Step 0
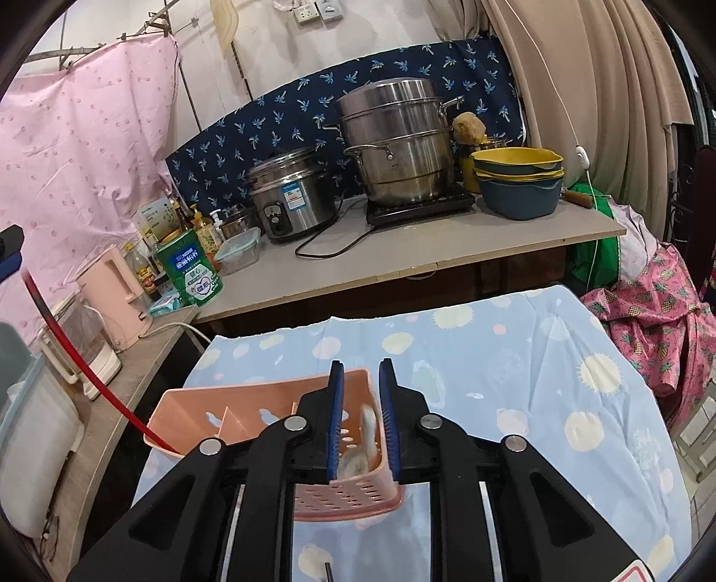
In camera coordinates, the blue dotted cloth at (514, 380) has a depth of 278 mm.
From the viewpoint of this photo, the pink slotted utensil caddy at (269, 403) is 195 mm away.
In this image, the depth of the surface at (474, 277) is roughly 641 mm.
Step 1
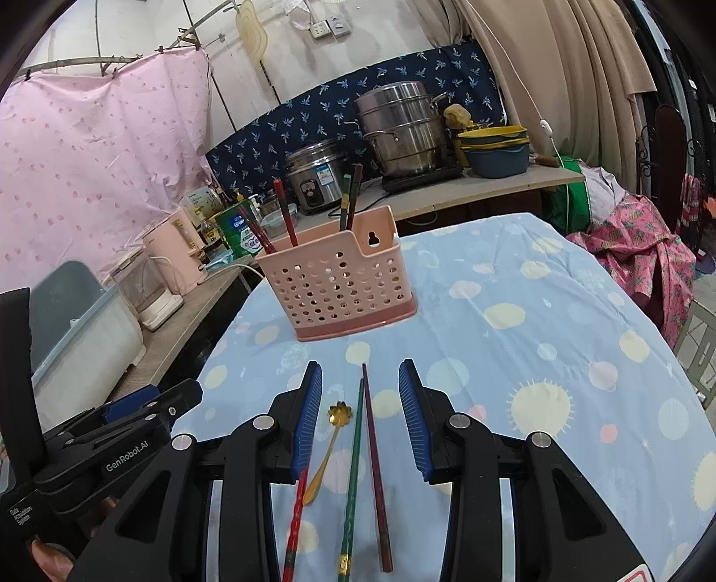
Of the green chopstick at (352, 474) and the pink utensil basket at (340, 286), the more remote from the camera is the pink utensil basket.
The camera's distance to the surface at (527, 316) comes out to 297 mm.
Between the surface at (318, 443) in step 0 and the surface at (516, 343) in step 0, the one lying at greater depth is the surface at (516, 343) in step 0.
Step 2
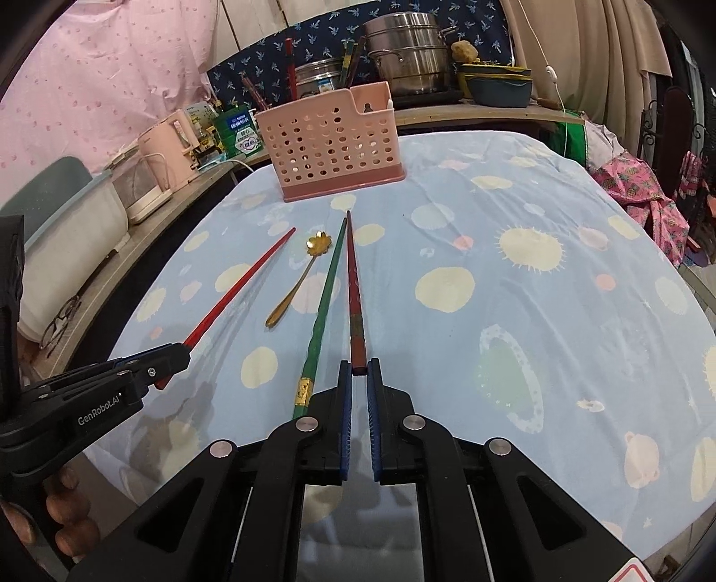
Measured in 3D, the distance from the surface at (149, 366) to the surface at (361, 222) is 245 mm.
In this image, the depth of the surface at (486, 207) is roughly 265 mm.
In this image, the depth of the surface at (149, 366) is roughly 117 mm.
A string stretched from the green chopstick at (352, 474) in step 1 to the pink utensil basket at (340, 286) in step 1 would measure 226 mm.
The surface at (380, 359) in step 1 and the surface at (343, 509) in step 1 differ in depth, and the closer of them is the surface at (343, 509) in step 1.
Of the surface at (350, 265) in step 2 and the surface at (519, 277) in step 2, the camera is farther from the surface at (350, 265) in step 2.
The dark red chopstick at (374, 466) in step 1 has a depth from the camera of 221 mm.
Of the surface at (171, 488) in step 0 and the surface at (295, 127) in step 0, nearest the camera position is the surface at (171, 488) in step 0.
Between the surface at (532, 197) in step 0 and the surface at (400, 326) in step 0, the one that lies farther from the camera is the surface at (532, 197) in step 0.
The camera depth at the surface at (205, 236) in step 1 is 1035 mm.
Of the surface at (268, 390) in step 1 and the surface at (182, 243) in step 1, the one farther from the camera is the surface at (182, 243) in step 1.
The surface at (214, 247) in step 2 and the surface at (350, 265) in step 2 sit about 231 mm from each other.
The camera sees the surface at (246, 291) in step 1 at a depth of 854 mm.
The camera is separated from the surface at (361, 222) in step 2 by 294 mm.
